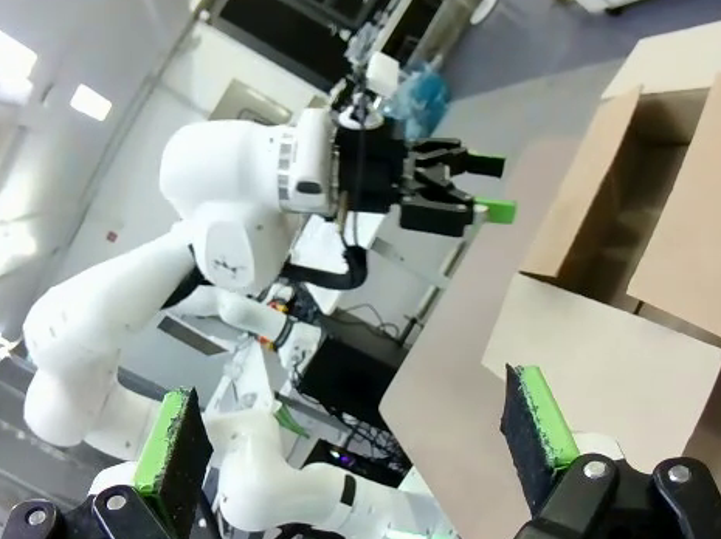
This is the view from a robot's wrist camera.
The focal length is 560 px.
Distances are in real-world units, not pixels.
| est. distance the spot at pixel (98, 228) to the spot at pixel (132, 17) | 2.0 meters |
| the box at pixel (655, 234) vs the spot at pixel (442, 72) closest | the box at pixel (655, 234) |
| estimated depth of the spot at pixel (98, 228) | 4.8 meters |
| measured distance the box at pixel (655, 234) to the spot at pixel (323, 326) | 1.6 meters |
